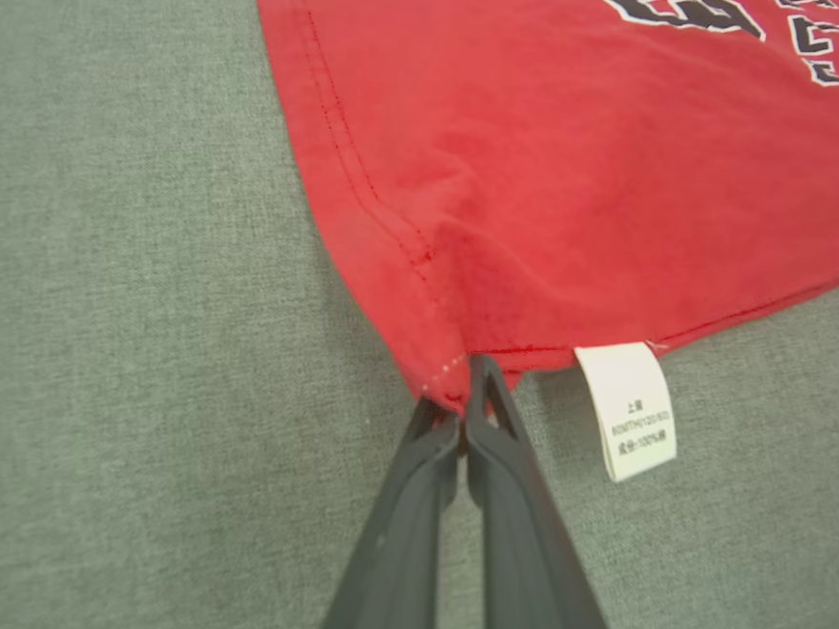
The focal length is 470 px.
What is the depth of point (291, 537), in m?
0.102
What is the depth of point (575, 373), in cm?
12.6
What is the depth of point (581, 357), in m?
0.114
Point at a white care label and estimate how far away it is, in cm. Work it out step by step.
Pixel: (632, 410)
Opposite edges: (614, 345), (648, 470)
Span in pixels = √((648 - 614)² + (470 - 345)²) = 130 px
Physical span ≈ 3.0 cm
Depth = focal length · physical span / span in pixels = 470 · 3.0 / 130 = 10.8 cm
